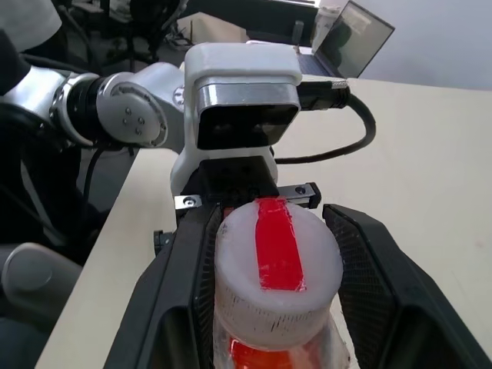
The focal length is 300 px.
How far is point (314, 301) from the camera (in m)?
0.07
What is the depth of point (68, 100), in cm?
26.6
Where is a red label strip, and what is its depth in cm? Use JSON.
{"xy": [277, 254], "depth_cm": 8.1}
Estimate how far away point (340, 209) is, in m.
0.09
